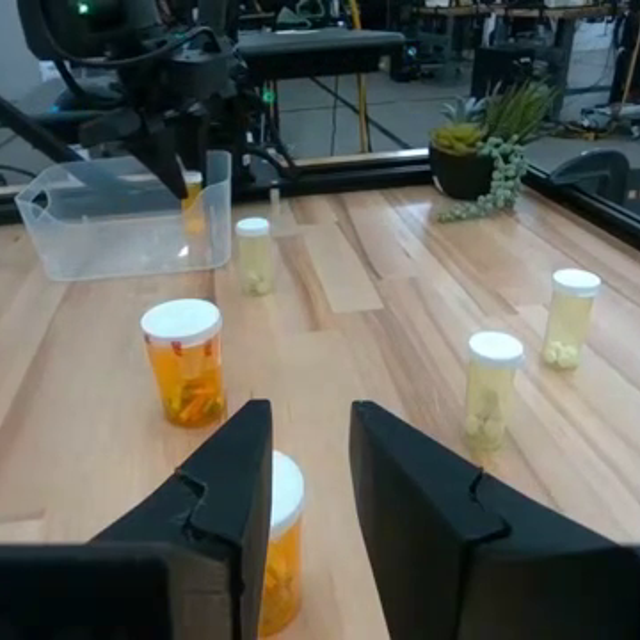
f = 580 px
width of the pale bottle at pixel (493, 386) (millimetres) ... 22
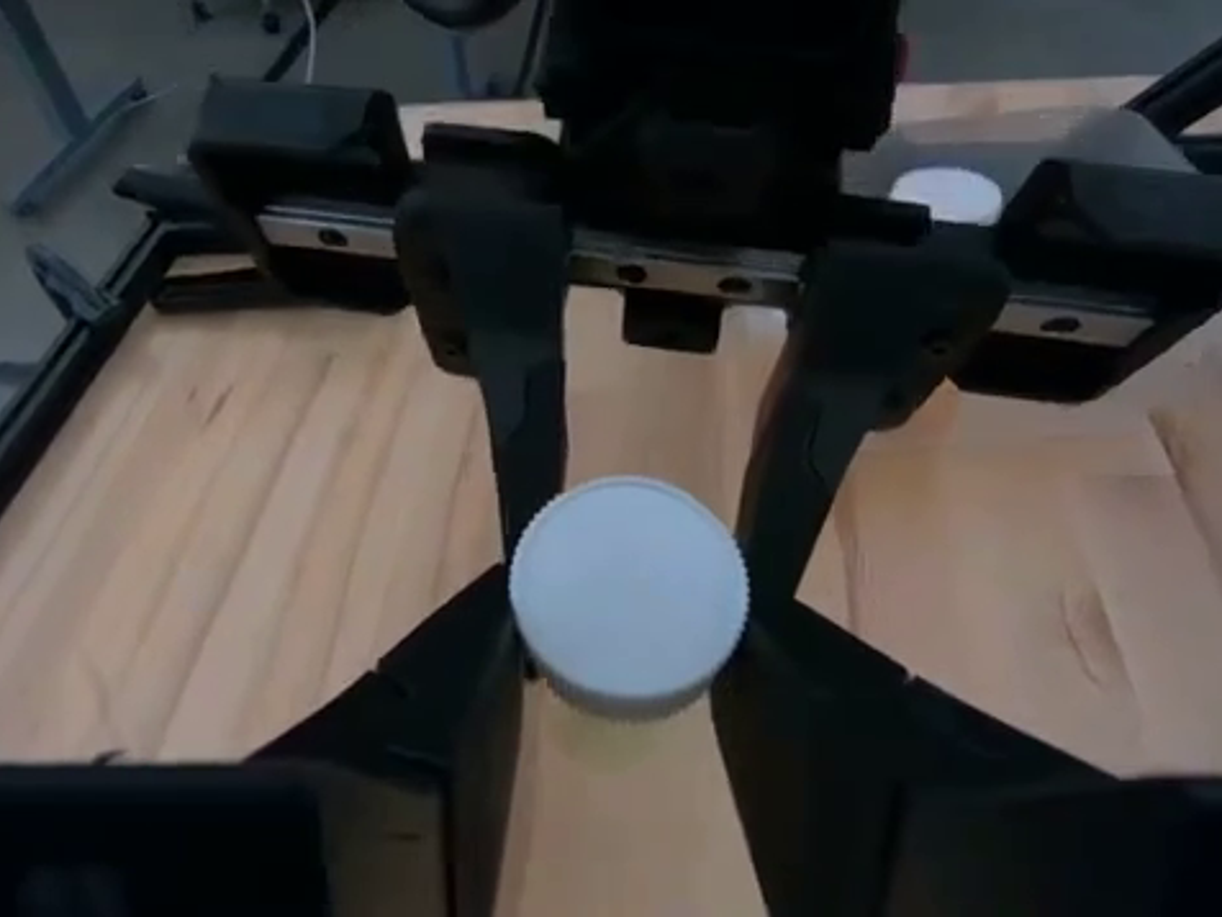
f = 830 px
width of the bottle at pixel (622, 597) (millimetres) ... 26
